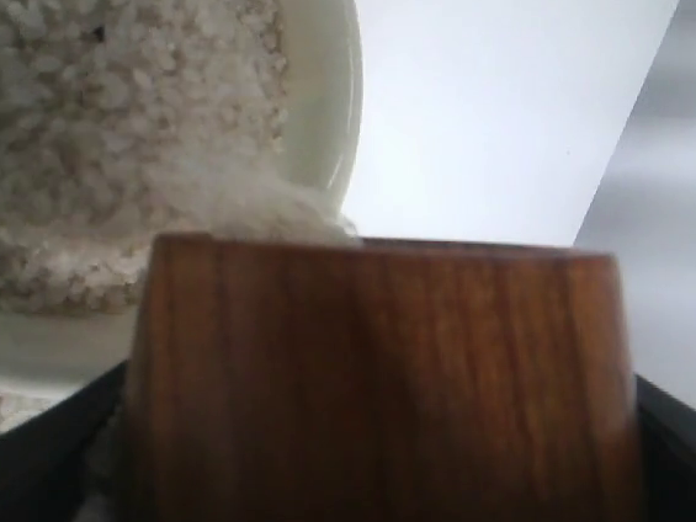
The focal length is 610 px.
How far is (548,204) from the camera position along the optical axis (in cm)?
46.4

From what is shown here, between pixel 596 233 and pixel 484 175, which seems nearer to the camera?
pixel 484 175

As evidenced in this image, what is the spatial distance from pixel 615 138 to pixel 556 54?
0.632 feet

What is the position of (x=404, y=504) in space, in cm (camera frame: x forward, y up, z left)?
(7.3, -2.9, -0.7)

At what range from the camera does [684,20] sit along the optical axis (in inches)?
25.17

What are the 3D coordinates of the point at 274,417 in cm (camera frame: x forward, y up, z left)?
(7.3, -1.9, 0.9)

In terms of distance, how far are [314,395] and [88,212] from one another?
0.295 feet

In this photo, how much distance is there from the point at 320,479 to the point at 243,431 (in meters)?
0.011

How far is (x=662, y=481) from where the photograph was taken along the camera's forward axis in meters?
0.084

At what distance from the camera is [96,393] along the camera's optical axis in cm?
9.7

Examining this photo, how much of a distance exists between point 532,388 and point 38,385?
0.337ft

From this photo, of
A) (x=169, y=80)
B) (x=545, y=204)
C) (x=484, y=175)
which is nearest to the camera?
(x=169, y=80)

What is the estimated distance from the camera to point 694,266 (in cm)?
54.7

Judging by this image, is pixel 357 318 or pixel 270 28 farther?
pixel 270 28

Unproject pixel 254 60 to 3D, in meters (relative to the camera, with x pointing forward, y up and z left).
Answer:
(0.163, 0.054, 0.025)

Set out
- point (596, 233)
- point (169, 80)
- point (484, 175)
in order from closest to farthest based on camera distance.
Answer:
point (169, 80)
point (484, 175)
point (596, 233)

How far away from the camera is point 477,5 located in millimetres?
312

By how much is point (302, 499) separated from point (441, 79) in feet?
0.865

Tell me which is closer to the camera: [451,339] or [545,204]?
[451,339]

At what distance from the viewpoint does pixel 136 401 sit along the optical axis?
7.7 cm

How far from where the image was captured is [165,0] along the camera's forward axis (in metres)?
0.140

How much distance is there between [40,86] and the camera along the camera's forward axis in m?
0.125
